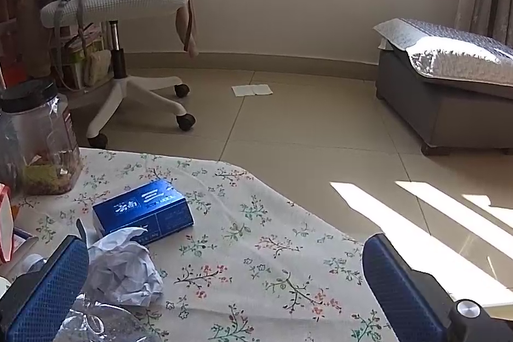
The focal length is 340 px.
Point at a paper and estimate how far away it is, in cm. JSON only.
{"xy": [241, 90], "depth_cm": 151.1}
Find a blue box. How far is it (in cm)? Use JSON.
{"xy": [152, 206], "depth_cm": 38.0}
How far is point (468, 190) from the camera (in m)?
0.827
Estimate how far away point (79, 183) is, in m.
0.486
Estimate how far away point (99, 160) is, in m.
0.539
